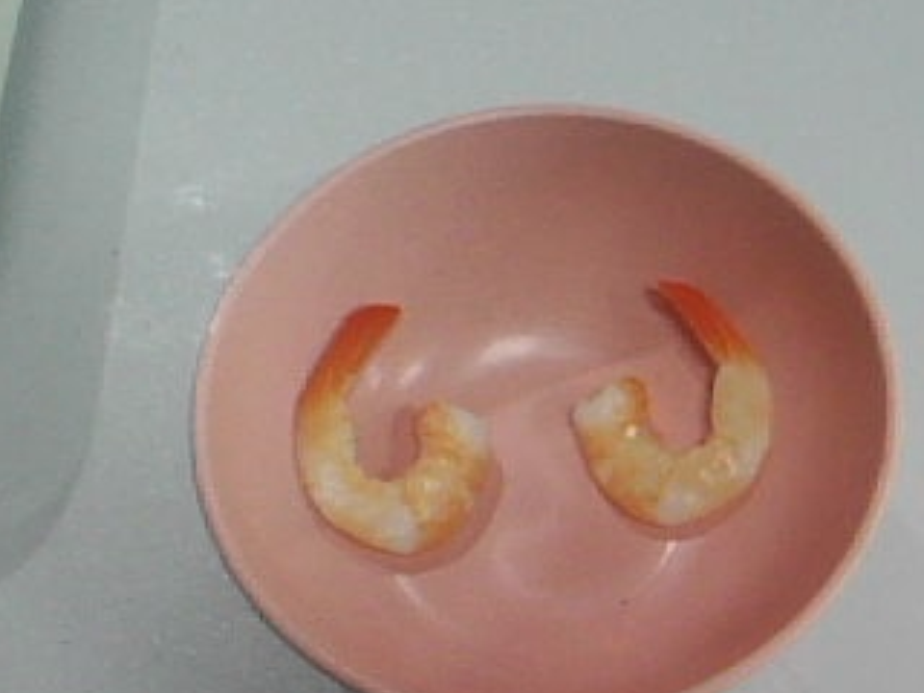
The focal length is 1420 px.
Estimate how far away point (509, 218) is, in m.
0.314
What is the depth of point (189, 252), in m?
0.360
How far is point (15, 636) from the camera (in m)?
0.321
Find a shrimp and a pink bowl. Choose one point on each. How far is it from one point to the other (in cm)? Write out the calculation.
Shrimp: at (408, 515), depth ≈ 31.1 cm
Pink bowl: at (518, 226), depth ≈ 31.5 cm
Difference in the image plane ≈ 6.8 cm
Depth difference = 31.5 - 31.1 = 0.4 cm
Distance = sqrt(difference in the image plane^2 + depth difference^2) = sqrt(6.8^2 + 0.4^2) = 6.8 cm
